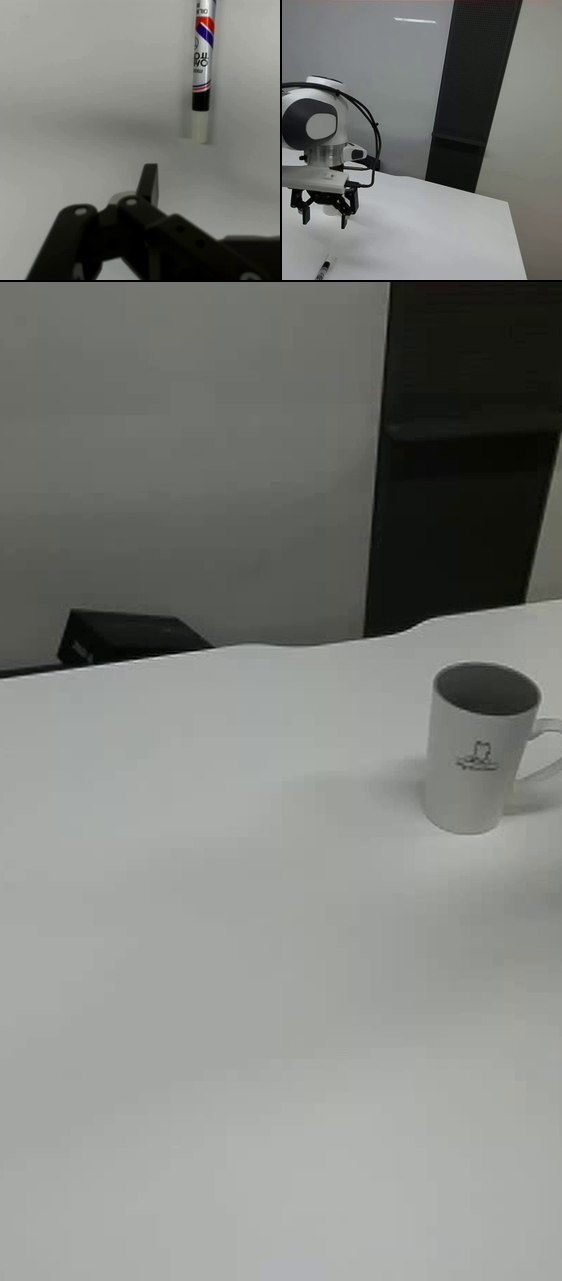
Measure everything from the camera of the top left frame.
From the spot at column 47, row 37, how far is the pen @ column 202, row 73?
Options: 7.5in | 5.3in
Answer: 5.3in
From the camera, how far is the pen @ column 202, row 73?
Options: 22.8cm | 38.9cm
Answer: 22.8cm
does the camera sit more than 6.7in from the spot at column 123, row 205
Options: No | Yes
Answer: No
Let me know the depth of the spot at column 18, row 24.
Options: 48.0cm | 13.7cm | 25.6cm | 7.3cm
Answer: 25.6cm
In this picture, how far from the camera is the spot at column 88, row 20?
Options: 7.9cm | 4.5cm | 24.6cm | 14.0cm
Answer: 24.6cm
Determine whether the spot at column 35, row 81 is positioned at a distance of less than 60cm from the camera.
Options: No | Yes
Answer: Yes
